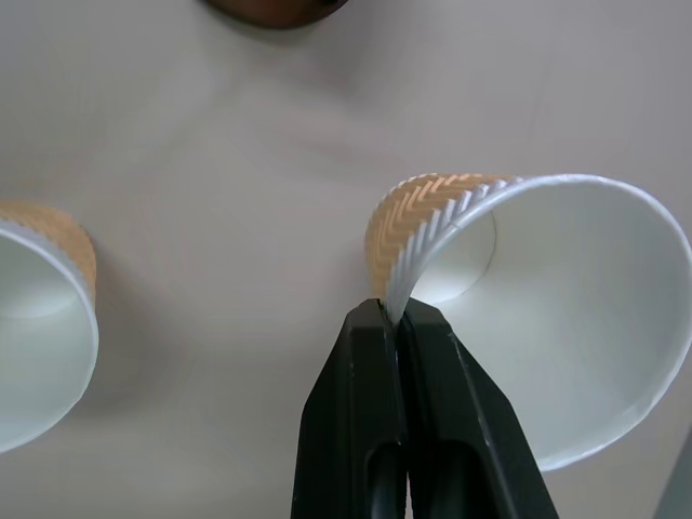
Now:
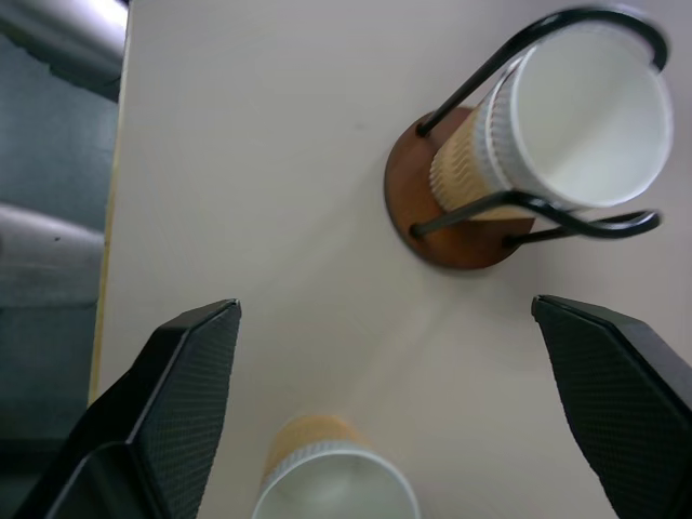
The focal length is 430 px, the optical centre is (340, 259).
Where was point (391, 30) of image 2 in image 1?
out of view
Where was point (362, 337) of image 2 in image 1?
[89, 110]
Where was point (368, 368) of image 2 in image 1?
[99, 155]
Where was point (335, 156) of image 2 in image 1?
out of view
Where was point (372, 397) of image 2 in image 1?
[108, 197]
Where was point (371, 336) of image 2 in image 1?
[103, 110]
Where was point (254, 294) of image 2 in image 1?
out of view
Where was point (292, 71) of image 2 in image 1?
out of view
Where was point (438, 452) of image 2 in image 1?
[205, 273]
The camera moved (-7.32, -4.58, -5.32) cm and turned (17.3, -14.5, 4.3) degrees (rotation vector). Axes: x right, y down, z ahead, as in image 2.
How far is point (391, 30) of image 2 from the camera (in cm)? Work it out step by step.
Same point in image 1: out of view, so can't triangulate
Depth ≈ 27.4 cm
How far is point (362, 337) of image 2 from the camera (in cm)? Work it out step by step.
Same point in image 1: (89, 110)
Lens distortion: small
Without the rotation = (89, 110) rotated by (-17.3, 14.5, -4.3) degrees = (223, 266)
Shift in x = 223 − 362 = -139 px
Pixels from centre = 223 − 340 = -117 px
Depth = (focal length × move right − pixels from centre × move ahead) / shift = (430 × (-7.32) − (-117) × (-5.32)) / (-139) = (-3147.6 − 622.44) / (-139) = -3770.04 / (-139) = 27.1 cm
